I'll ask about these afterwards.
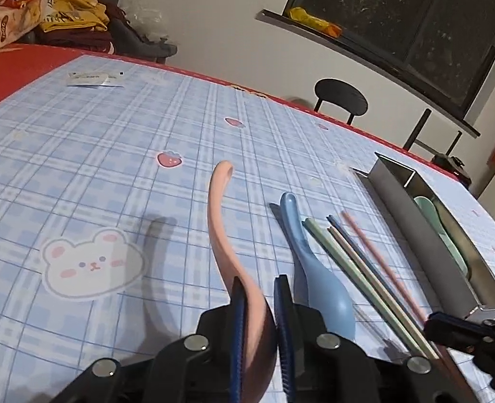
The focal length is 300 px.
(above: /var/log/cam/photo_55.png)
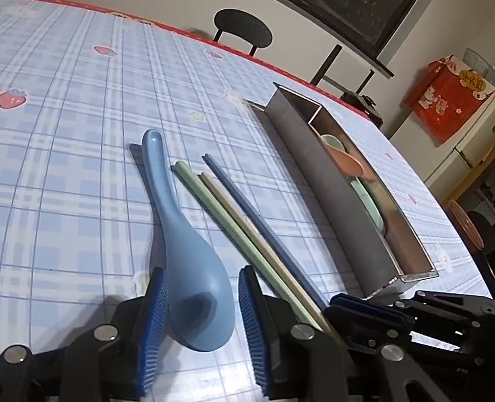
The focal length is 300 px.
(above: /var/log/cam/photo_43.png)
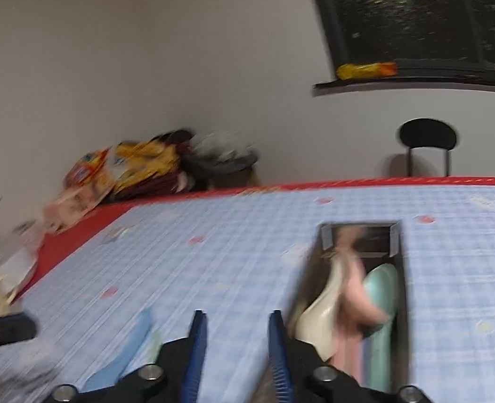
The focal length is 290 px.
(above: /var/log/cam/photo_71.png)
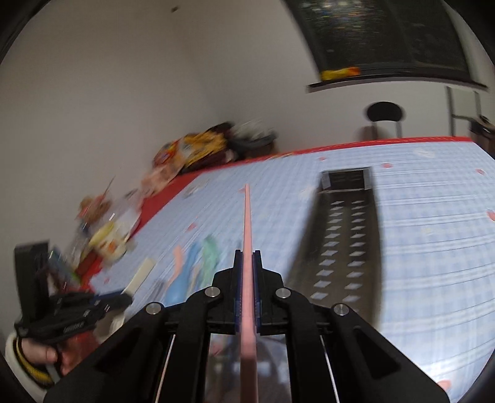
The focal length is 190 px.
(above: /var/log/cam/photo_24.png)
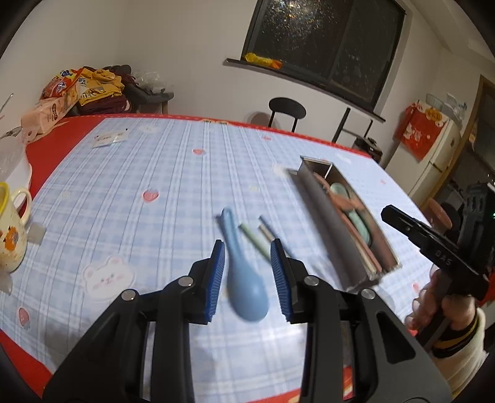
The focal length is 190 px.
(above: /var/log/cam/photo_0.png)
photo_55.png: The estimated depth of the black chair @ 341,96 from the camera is 115.5cm.
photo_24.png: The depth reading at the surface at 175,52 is 100.2cm.
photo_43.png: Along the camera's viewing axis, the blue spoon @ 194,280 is 13.9cm out.
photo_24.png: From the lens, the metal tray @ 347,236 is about 23.5cm away.
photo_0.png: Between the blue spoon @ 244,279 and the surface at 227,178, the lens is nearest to the blue spoon @ 244,279.
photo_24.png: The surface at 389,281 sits 15.3cm from the camera.
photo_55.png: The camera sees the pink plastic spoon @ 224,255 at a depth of 13.3cm.
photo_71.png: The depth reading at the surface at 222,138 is 116.3cm.
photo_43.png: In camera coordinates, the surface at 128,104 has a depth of 23.8cm.
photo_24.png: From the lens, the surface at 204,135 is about 111.8cm away.
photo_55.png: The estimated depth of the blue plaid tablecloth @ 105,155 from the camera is 24.6cm.
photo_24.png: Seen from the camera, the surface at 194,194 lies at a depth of 59.7cm.
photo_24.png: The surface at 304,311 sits 6.2cm from the camera.
